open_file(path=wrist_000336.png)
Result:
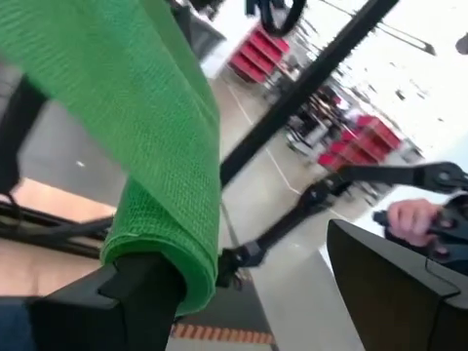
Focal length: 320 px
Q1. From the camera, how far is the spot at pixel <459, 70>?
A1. 12.2 feet.

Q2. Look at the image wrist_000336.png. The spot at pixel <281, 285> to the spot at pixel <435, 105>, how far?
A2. 9.9 feet.

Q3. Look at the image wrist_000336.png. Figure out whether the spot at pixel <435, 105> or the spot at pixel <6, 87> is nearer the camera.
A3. The spot at pixel <6, 87>.

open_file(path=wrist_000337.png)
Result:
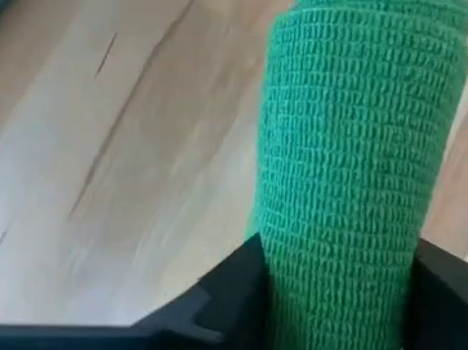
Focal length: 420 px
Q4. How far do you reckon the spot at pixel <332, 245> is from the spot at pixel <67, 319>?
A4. 0.5 feet.

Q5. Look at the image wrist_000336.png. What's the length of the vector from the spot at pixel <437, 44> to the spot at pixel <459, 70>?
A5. 1.3 feet.

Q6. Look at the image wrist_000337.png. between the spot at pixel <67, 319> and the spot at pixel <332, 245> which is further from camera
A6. The spot at pixel <67, 319>.

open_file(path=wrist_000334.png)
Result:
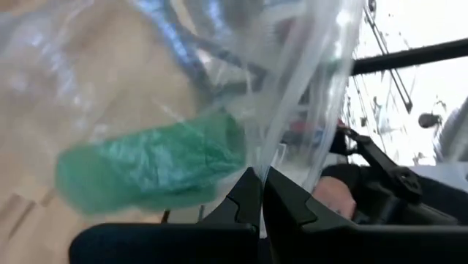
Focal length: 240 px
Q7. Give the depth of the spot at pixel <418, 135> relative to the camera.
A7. 11.1 feet.

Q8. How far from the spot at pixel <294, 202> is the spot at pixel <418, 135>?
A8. 13.9 feet.

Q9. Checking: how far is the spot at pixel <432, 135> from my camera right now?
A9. 10.8 feet.

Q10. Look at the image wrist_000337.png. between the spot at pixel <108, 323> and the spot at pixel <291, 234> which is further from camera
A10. The spot at pixel <108, 323>.

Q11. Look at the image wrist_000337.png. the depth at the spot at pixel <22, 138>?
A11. 0.6 feet.

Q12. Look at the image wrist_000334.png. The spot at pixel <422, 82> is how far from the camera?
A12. 10.7 feet.

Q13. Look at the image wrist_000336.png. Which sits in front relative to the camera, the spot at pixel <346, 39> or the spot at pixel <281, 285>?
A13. The spot at pixel <346, 39>.

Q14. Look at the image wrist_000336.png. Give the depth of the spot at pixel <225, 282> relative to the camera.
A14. 2.9 feet.

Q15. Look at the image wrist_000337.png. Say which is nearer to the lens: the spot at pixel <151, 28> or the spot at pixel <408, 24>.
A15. The spot at pixel <408, 24>.

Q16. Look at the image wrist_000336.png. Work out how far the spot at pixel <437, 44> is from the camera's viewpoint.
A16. 12.2 feet.

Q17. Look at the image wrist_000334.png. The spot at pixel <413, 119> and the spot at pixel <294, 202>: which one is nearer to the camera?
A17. The spot at pixel <294, 202>.

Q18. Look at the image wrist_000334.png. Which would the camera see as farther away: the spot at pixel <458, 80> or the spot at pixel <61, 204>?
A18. The spot at pixel <458, 80>.

